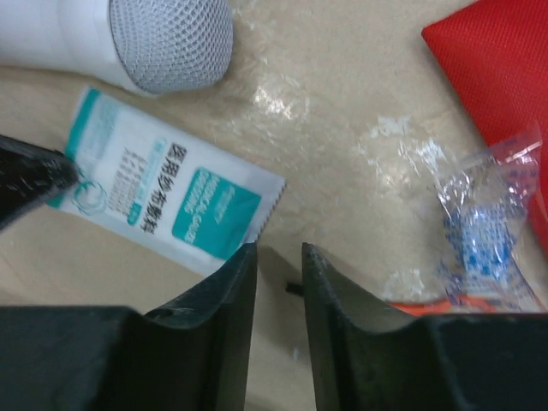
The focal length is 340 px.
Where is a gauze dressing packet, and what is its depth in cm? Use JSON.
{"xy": [157, 186], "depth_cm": 16.0}
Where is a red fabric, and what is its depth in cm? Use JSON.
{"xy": [490, 47], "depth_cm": 11.6}
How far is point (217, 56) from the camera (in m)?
0.125
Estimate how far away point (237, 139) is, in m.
0.154
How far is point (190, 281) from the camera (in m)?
0.165
